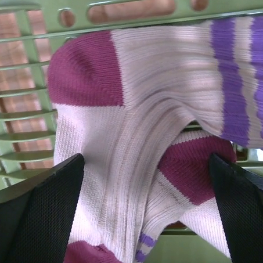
The green basket at pixel (139,17) is at a depth of 12.8 centimeters.
The side-to-side move that centers the gripper on the socks at pixel (139,107) is 0.4 centimeters to the left.
